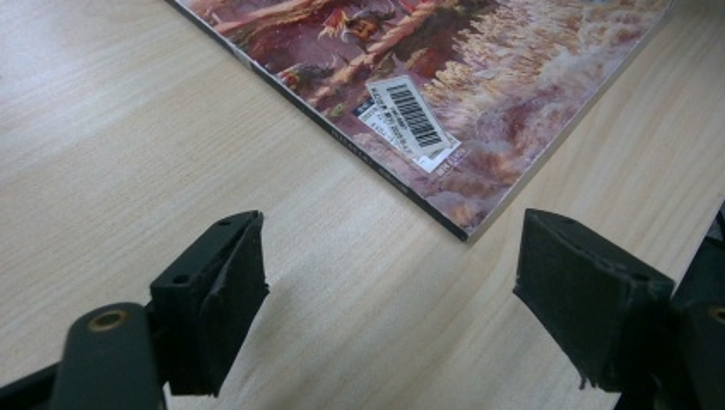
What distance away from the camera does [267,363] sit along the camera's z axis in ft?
0.353

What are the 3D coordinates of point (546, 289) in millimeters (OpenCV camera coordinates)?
(42, 19, 84)

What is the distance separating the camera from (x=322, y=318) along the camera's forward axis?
0.374 ft

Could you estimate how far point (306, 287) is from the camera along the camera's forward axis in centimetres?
11.8

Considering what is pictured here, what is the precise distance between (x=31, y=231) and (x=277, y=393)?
98 millimetres

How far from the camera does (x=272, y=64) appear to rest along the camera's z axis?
0.155m

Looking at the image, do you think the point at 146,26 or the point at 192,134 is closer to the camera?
the point at 192,134

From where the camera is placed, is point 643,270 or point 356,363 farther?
point 356,363

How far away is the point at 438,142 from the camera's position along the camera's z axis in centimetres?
13.9

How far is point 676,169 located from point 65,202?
0.231 metres

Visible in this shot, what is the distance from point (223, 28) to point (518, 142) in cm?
13.5

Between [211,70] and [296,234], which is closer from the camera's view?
[296,234]

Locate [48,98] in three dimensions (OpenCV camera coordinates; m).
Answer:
(-0.127, -0.043, 0.149)

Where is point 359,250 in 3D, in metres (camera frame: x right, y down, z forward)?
(-0.001, 0.015, 0.125)

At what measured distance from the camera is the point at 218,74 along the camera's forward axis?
6.26 inches

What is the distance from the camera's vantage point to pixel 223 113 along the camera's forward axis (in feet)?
0.489

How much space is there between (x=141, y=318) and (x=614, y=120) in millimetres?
183

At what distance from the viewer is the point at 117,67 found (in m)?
0.158

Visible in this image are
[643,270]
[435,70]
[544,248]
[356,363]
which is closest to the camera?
[643,270]

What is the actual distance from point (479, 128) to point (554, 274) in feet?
0.253

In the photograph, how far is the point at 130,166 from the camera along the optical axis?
0.136 meters

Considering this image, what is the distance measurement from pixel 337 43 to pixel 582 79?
0.107m

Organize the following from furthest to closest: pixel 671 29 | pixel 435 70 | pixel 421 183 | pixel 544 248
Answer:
1. pixel 671 29
2. pixel 435 70
3. pixel 421 183
4. pixel 544 248
